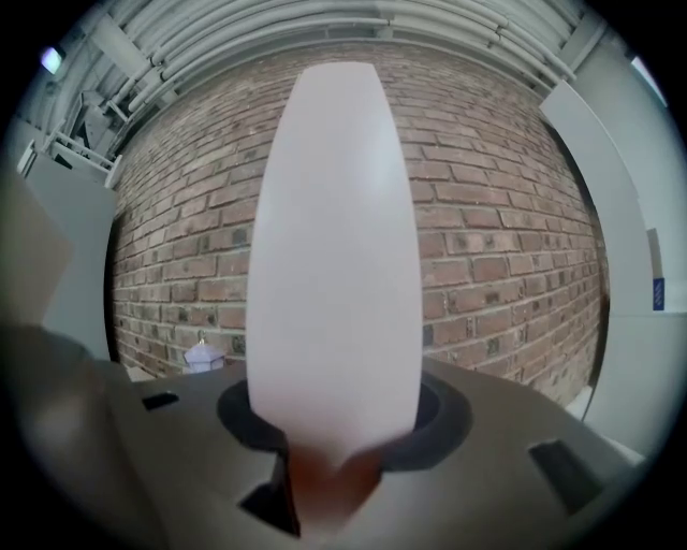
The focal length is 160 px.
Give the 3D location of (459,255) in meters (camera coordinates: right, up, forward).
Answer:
(0.236, 0.037, 0.285)

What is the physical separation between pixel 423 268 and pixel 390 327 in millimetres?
274

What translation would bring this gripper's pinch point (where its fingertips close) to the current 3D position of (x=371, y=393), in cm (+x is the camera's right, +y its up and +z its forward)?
(1.7, 1.3, -6.0)

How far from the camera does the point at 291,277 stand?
53mm

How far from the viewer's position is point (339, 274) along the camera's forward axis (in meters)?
0.053

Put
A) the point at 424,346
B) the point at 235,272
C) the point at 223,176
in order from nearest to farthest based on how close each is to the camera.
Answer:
the point at 424,346 < the point at 235,272 < the point at 223,176

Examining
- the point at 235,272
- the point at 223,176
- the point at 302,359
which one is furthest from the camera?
the point at 223,176

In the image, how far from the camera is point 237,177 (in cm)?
33.3

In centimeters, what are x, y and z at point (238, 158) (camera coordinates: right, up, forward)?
(-28.2, 31.3, 34.1)

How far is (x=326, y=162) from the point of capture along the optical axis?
6.0cm

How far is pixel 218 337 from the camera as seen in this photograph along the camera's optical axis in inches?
11.65

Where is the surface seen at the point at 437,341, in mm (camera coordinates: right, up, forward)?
(180, -129, 272)

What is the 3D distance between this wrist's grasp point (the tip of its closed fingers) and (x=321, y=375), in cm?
6.3

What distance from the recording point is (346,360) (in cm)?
4.8

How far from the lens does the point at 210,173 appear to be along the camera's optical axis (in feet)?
1.126

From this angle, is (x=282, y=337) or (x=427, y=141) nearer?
(x=282, y=337)

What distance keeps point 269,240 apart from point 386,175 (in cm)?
5.2

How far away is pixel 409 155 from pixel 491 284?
34.0 cm

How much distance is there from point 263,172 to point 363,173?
1.278 ft

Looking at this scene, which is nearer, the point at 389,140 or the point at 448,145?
the point at 389,140

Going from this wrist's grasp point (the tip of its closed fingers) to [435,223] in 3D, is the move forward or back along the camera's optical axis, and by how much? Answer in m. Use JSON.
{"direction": "forward", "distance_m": 0.188}

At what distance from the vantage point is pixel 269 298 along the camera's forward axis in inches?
2.02

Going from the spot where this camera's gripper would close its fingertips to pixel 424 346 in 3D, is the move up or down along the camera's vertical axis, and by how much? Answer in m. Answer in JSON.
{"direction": "down", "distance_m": 0.084}

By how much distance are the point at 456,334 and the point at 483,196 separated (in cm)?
32.6

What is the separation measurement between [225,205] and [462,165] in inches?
23.08

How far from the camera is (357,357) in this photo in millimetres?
48
